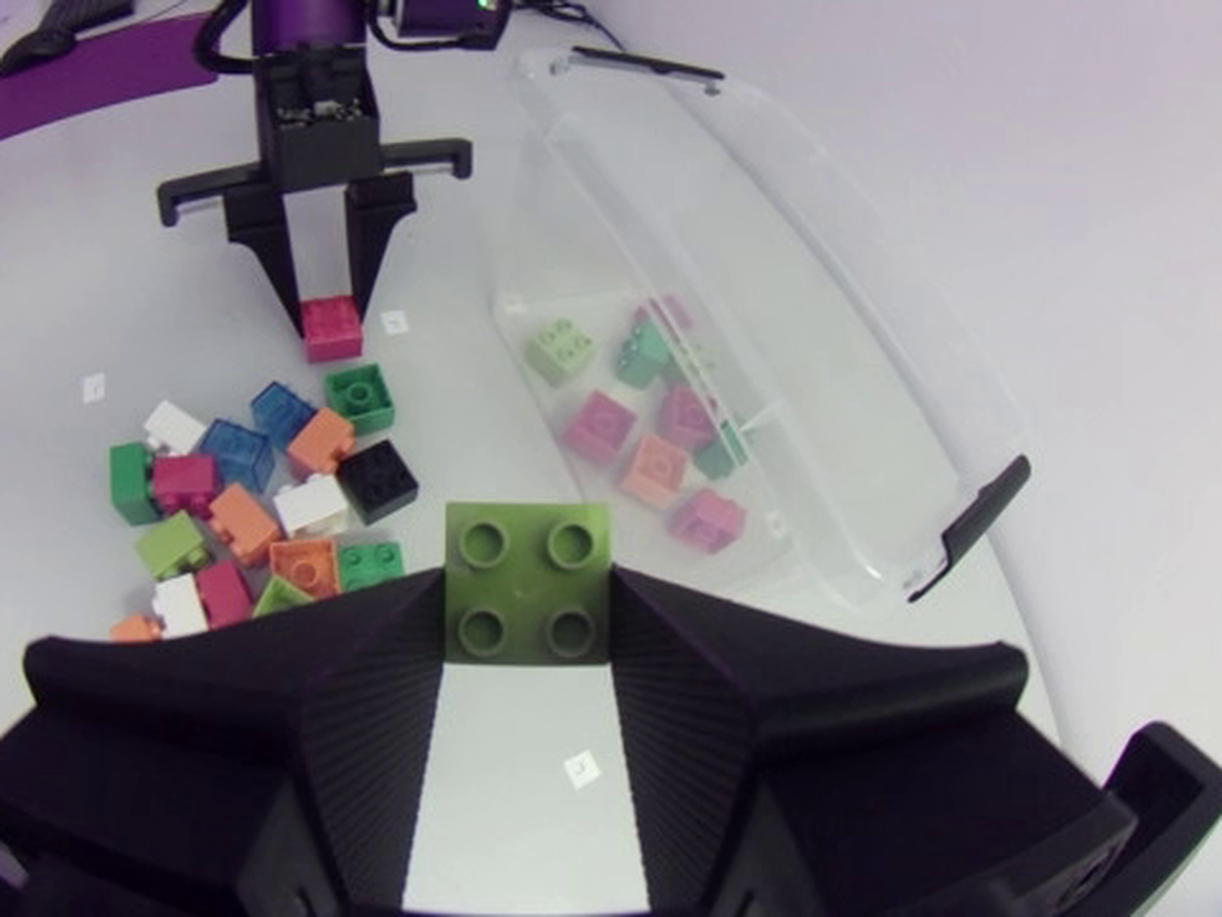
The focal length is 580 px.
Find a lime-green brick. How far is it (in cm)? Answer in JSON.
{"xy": [525, 584], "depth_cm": 9.8}
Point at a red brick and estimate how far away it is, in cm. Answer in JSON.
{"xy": [334, 324], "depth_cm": 30.2}
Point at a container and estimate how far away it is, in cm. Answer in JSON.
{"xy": [861, 332], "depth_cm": 29.2}
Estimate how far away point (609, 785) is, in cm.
25.2
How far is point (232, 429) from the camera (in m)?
0.26
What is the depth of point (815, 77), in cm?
49.5
